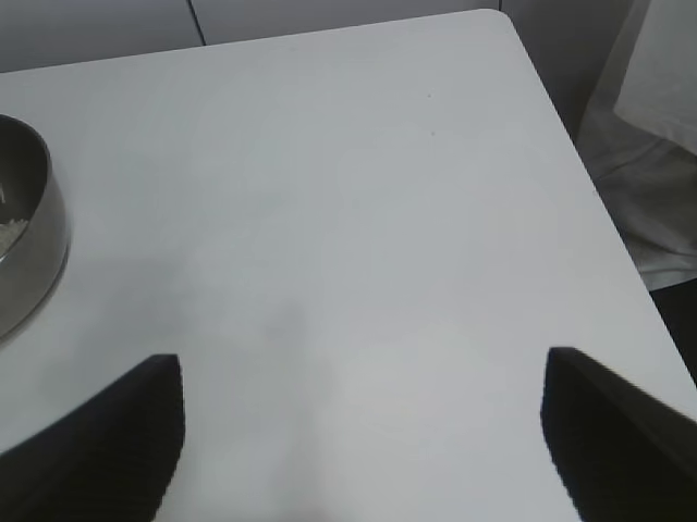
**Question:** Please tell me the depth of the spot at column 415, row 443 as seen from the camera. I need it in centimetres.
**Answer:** 34 cm

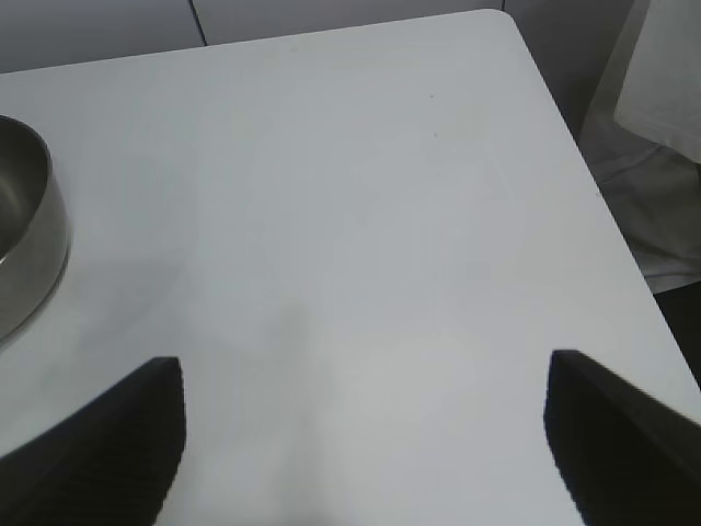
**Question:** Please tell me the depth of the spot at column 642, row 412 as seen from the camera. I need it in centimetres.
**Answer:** 9 cm

